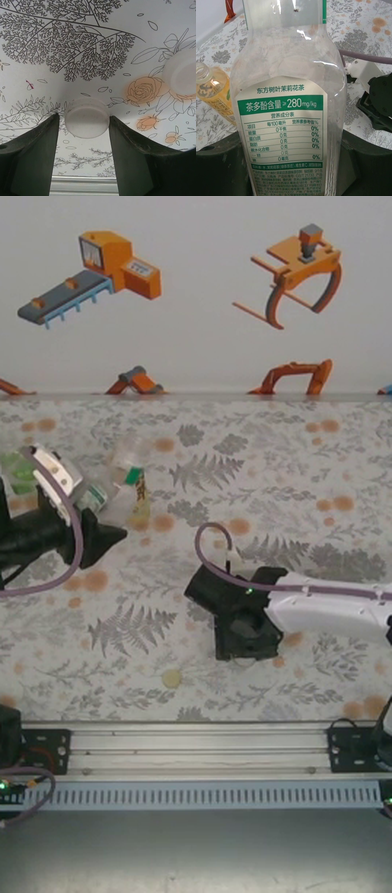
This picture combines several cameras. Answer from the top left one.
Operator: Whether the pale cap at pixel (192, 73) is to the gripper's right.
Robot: Yes
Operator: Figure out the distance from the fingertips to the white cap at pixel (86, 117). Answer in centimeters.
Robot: 1.5
